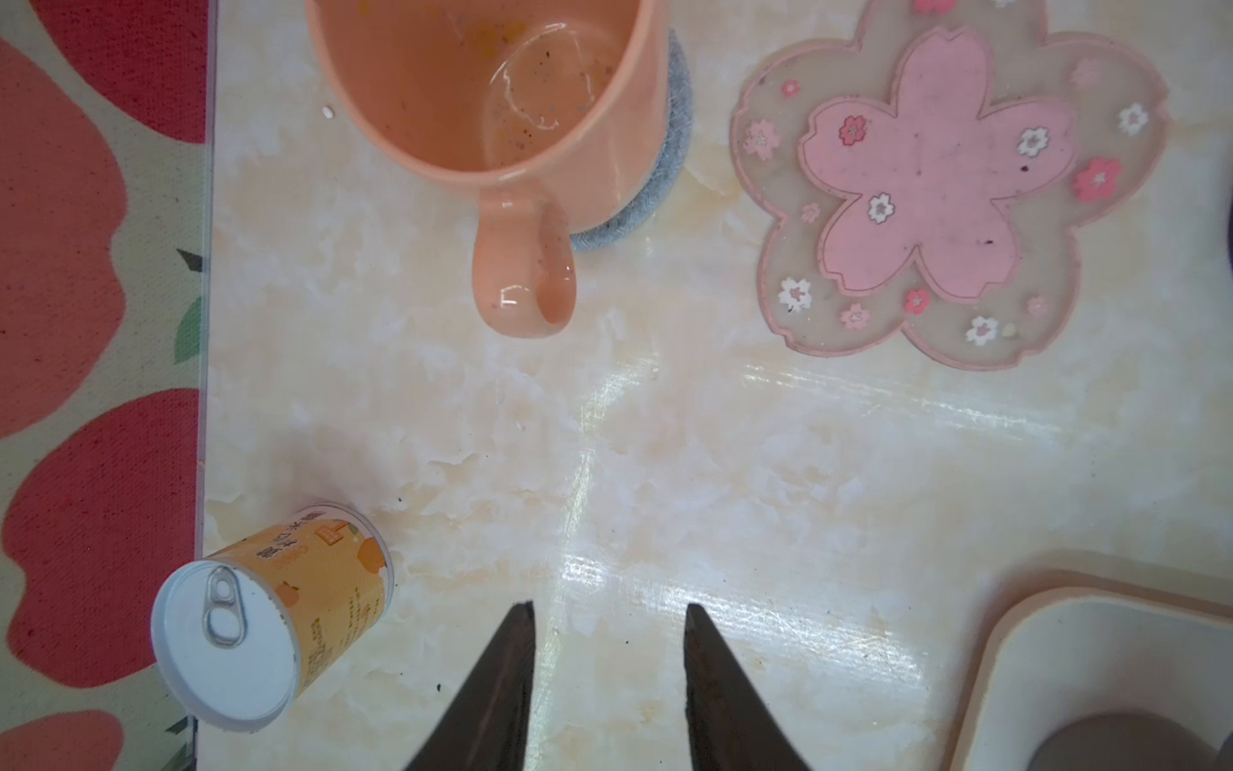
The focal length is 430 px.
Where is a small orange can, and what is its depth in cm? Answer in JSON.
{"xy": [263, 611], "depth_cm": 18.1}
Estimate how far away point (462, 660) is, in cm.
23.7
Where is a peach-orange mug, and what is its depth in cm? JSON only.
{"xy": [511, 97], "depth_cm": 18.6}
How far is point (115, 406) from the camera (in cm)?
25.9
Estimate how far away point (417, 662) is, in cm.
24.2
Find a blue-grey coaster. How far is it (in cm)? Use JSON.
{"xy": [657, 194], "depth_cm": 18.9}
